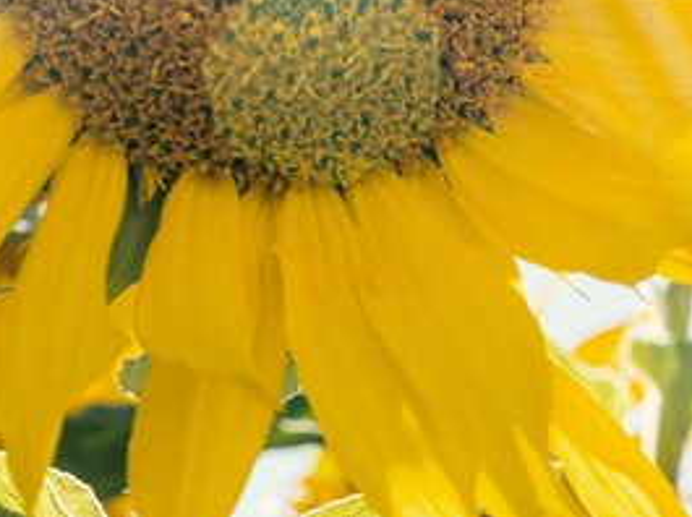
the sunflower stem at x=677, y=382 range from camera (centimeters):
104.4
measured depth of the spot at pixel x=468, y=359 (centimeters):
83.9
range to the spot at pixel x=473, y=218 (centimeters):
88.2
the spot at pixel x=458, y=181 range from camera (centimeters):
89.2
the spot at pixel x=607, y=137 distance to camera (centimeters):
89.4
